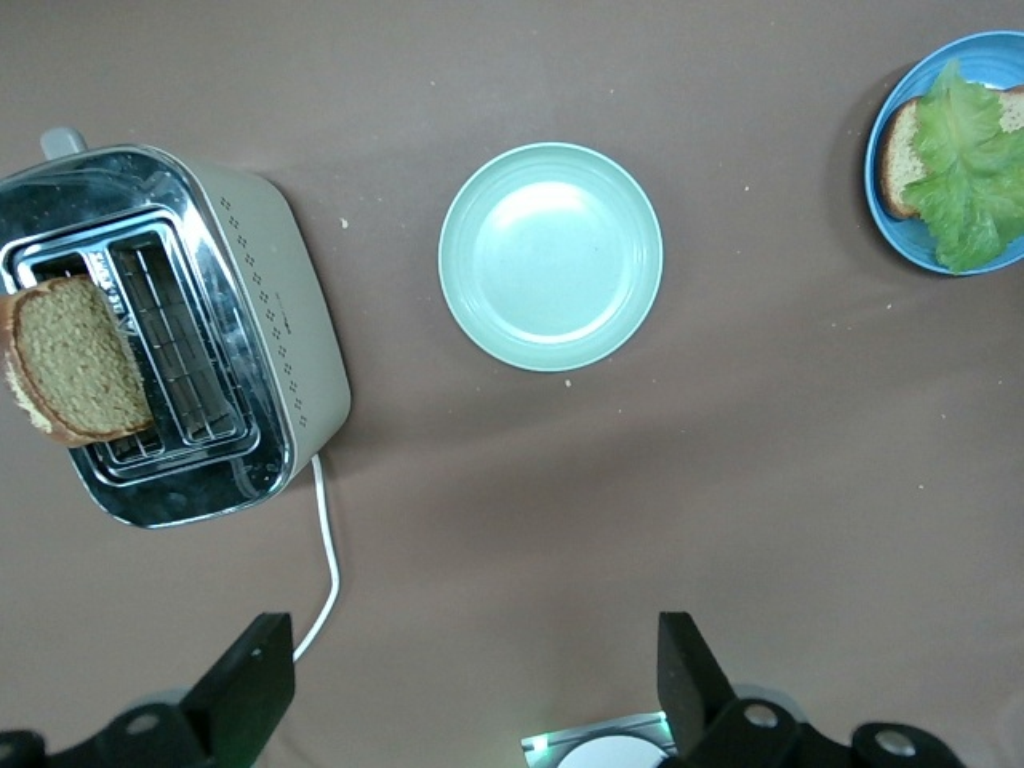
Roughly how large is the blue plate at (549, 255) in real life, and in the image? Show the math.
Physical span ≈ 19.9 cm
Edges: (550, 143), (550, 370)
Span in the image = 370 - 143 = 227 px
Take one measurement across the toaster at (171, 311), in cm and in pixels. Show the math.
Physical span ≈ 24.5 cm
Edges: (107, 148), (248, 506)
Span in the image = √((248 - 107)² + (506 - 148)²) = 385 px
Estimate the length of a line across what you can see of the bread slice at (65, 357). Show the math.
Physical span ≈ 10.0 cm
Edges: (39, 285), (95, 440)
Span in the image = √((95 - 39)² + (440 - 285)²) = 165 px
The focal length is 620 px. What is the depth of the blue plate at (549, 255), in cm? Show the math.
Depth = focal length × physical span / span in the image = 620 × 19.9 / 227 = 54.4 cm
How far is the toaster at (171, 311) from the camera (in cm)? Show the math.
Depth = focal length × physical span / span in the image = 620 × 24.5 / 385 = 39.5 cm
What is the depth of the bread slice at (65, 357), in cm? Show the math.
Depth = focal length × physical span / span in the image = 620 × 10.0 / 165 = 37.6 cm
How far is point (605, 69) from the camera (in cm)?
53.6
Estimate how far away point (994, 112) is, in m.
0.511
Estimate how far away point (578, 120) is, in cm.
54.5
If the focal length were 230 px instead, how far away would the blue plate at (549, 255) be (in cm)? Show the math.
Depth = focal length × physical span / span in the image = 230 × 19.9 / 227 = 20.2 cm
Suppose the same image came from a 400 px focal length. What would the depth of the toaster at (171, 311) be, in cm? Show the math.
Depth = focal length × physical span / span in the image = 400 × 24.5 / 385 = 25.5 cm
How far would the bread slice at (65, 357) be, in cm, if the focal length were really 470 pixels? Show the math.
Depth = focal length × physical span / span in the image = 470 × 10.0 / 165 = 28.5 cm
